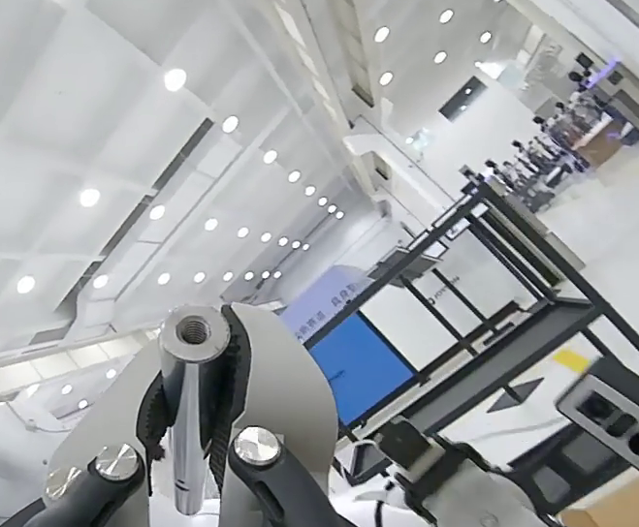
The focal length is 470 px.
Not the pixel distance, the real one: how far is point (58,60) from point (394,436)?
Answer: roughly 3.9 metres
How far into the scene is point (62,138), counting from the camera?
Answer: Its depth is about 3.6 metres.
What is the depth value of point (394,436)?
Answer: Approximately 0.3 metres.
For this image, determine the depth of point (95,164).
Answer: It's about 4.0 metres away.
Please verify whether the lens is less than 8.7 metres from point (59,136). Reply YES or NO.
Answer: YES
